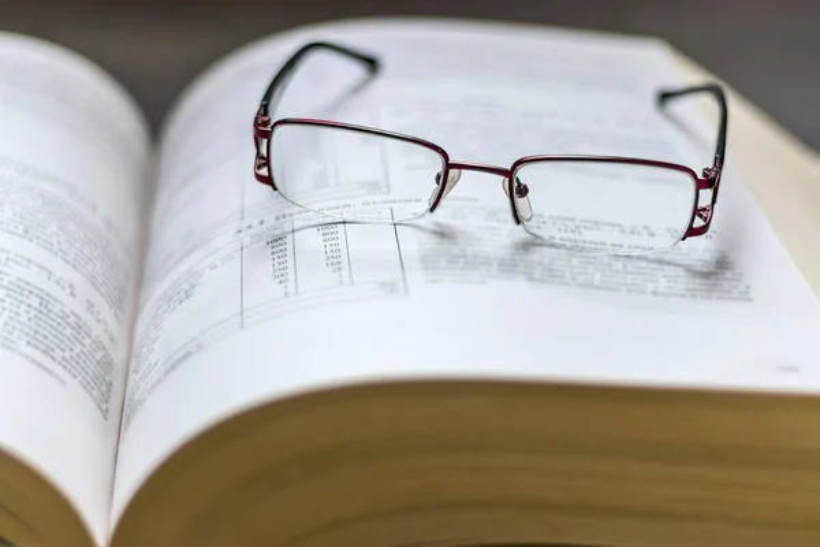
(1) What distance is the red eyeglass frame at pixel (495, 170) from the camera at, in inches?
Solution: Roughly 16.3 inches.
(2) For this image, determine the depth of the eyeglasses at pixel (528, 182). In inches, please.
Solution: Roughly 16.7 inches.
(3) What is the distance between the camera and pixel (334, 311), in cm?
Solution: Roughly 37.8 centimeters.
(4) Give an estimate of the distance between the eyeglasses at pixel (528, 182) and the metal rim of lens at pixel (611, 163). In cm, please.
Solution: Roughly 2.6 centimeters.
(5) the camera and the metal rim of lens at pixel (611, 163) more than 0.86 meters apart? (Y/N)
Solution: N.
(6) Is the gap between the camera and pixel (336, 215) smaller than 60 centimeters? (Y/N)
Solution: Y.
